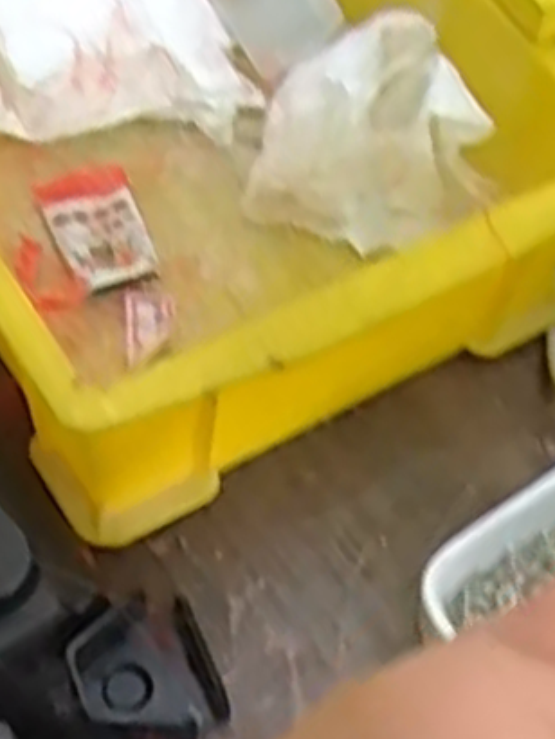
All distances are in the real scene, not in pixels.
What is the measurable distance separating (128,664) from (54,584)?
0.096ft

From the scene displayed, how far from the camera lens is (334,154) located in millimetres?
383

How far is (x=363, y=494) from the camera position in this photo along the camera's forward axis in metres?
0.346

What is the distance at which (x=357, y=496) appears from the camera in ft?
1.135

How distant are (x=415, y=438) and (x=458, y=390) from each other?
0.89 inches

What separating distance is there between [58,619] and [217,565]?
0.050 m

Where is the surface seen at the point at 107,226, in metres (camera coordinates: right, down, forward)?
(-0.052, -0.043, 0.374)

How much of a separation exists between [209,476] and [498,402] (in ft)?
0.314

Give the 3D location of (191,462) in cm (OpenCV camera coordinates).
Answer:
(-2.3, 2.5, 32.5)

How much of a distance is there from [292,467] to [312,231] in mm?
90

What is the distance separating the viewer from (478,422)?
1.196 ft

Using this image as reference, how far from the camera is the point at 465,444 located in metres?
0.360

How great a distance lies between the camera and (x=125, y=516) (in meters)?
0.325

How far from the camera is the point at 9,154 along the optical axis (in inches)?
15.74

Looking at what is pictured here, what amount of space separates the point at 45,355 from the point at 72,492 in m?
0.060

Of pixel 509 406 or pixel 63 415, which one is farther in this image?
pixel 509 406

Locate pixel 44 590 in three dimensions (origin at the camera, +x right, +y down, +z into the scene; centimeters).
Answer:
(-5.9, 5.6, 29.9)

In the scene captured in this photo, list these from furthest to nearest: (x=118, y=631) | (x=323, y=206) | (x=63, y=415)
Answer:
(x=323, y=206)
(x=118, y=631)
(x=63, y=415)

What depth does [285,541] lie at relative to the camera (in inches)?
13.29

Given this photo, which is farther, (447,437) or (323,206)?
(323,206)

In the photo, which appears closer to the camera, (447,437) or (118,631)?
(118,631)

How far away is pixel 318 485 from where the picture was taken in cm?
35.0

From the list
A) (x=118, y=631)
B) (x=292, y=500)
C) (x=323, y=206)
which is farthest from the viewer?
(x=323, y=206)
